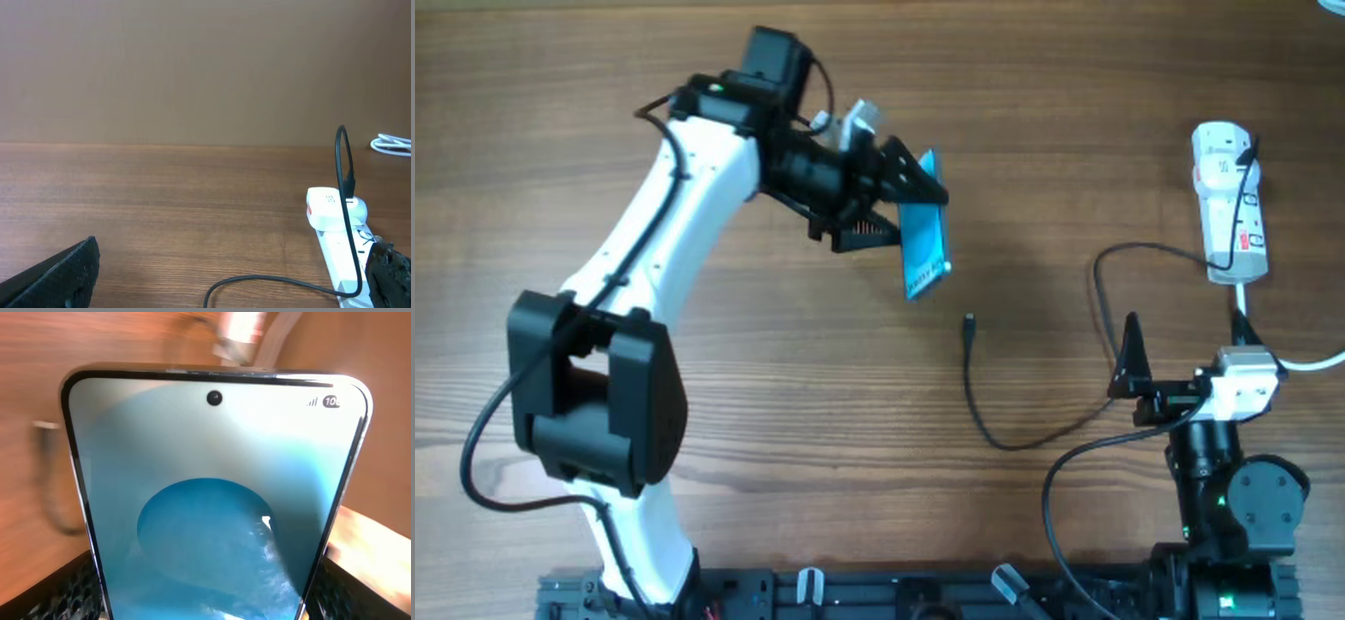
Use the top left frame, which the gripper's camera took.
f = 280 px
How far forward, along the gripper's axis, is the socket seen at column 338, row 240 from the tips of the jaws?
18.8cm
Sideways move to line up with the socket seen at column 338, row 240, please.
right: 12.5cm
